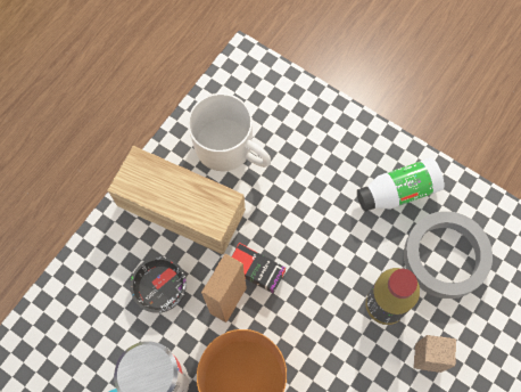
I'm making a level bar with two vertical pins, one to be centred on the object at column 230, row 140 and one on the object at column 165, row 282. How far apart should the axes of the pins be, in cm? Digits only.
20.4
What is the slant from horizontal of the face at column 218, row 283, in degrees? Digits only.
0
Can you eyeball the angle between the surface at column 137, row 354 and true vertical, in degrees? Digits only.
89
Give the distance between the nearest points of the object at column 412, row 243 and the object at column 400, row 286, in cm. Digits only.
2.1
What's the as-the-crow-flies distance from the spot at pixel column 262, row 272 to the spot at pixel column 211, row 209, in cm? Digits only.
10.0
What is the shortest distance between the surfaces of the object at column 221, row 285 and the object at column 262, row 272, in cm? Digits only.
0.9
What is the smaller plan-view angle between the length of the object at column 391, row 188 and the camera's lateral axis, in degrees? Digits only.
20
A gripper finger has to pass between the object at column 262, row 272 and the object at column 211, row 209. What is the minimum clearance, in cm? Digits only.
1.3
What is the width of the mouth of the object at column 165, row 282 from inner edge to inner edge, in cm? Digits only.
6.1
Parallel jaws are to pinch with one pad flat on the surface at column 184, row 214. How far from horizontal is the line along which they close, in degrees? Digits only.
90
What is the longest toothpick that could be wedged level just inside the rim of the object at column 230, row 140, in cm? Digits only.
7.6
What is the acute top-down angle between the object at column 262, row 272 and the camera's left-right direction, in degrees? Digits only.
29
